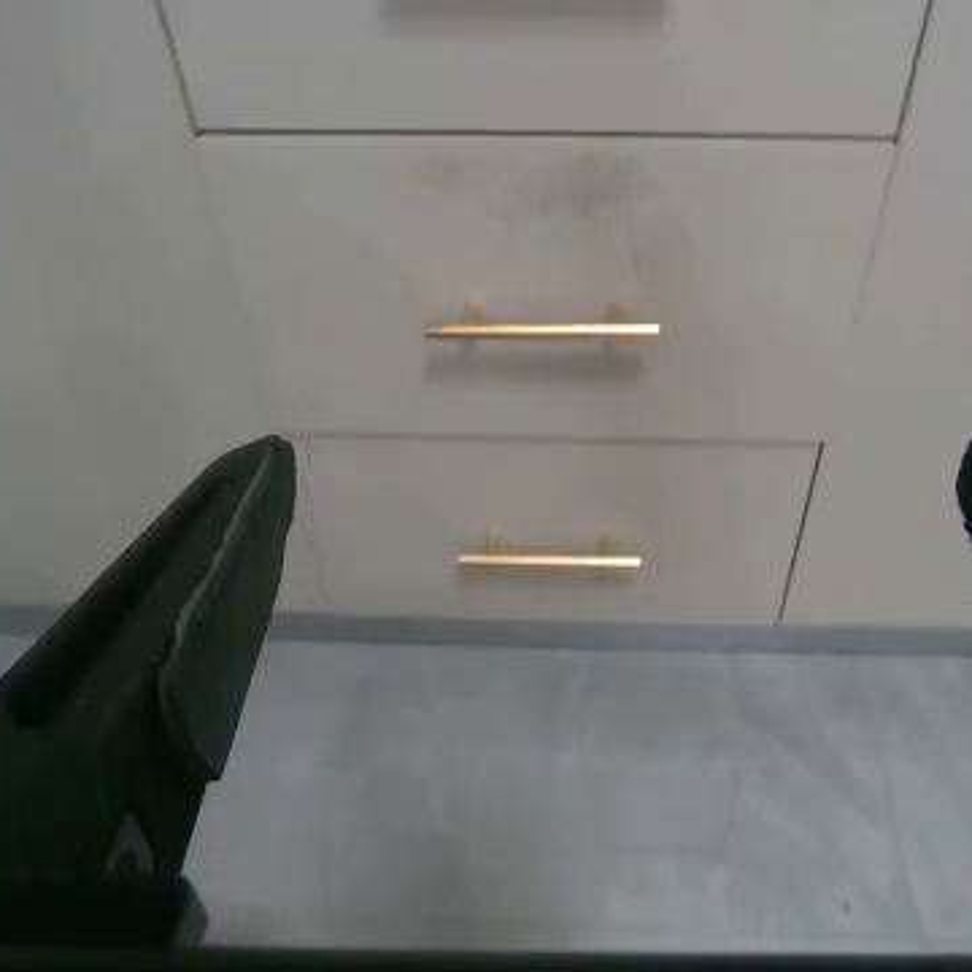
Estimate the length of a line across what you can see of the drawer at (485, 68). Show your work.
True span ≈ 38.0 cm
Edges: (182, 68), (911, 68)
Span in the image = 911 − 182 = 729 px
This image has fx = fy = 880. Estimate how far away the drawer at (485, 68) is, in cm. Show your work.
Depth = focal length × true span / span in the image = 880 × 38.0 / 729 = 45.9 cm
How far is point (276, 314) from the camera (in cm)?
56.2
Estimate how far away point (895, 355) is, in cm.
56.9
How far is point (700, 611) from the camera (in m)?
0.75
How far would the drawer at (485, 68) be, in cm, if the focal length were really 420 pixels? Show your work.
Depth = focal length × true span / span in the image = 420 × 38.0 / 729 = 21.9 cm
